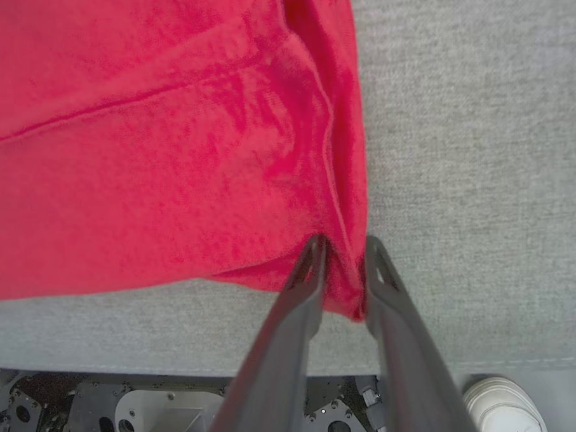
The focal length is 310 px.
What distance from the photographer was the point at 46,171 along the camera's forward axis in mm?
122

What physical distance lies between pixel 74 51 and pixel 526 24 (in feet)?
0.457

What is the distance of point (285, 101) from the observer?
9.6 centimetres

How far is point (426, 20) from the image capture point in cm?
8.6

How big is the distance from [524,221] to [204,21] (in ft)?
0.382

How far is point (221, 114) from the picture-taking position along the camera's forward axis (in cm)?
10.1

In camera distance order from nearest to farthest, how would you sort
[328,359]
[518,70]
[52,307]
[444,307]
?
[518,70]
[444,307]
[328,359]
[52,307]

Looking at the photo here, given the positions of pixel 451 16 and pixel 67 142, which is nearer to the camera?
pixel 451 16

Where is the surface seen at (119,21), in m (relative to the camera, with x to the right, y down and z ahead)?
(-0.052, -0.060, 0.101)

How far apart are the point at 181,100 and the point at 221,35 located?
0.078 ft

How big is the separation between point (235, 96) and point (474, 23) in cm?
7.4

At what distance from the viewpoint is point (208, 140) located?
10.4 centimetres

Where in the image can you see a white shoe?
(503, 413)

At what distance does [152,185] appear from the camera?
114 millimetres

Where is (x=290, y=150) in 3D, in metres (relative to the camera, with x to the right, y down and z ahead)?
(0.001, -0.021, 0.098)

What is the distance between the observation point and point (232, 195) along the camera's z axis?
0.107 metres

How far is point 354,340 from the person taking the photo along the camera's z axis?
11.8 cm

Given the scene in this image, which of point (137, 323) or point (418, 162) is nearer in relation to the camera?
point (418, 162)
